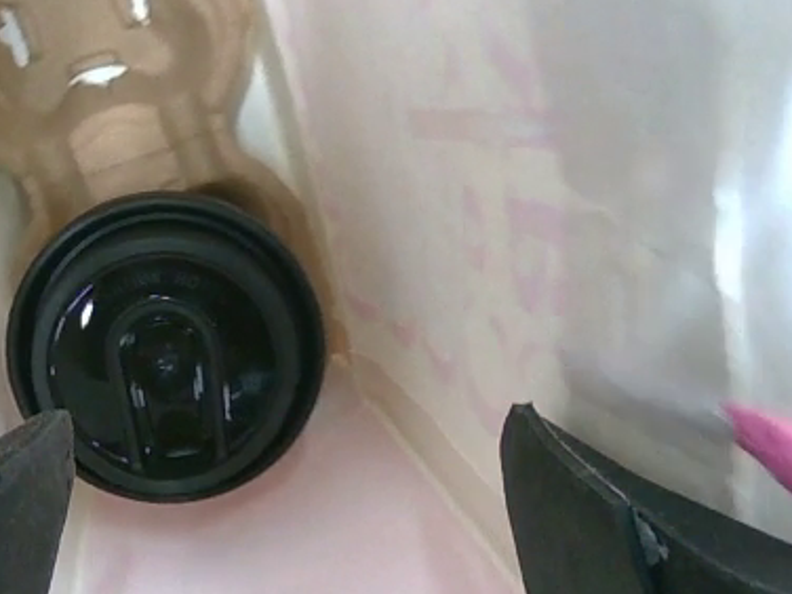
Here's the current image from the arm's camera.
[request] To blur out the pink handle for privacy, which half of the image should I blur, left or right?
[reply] right
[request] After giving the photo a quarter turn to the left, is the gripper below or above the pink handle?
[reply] below
